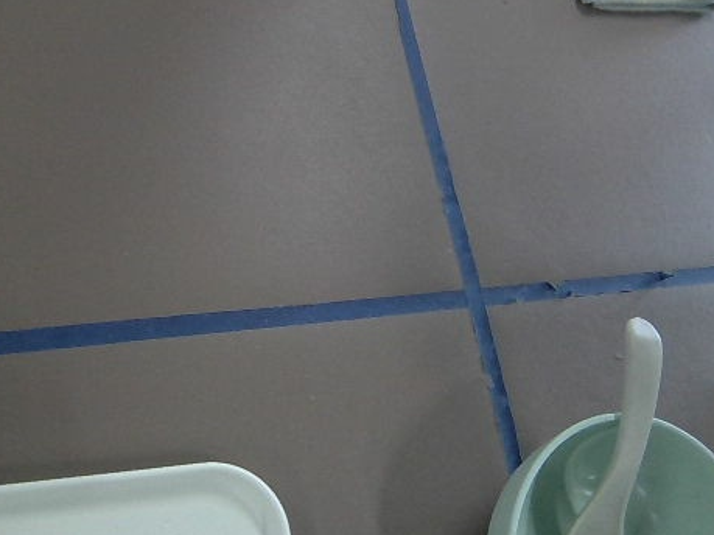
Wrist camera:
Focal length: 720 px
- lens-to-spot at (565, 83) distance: 17.9 inches
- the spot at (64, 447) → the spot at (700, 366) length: 13.5 inches
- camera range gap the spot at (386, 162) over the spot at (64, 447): 4.0 inches
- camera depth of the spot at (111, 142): 13.4 inches
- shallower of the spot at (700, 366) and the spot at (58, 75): The spot at (58, 75)
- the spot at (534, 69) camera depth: 17.7 inches
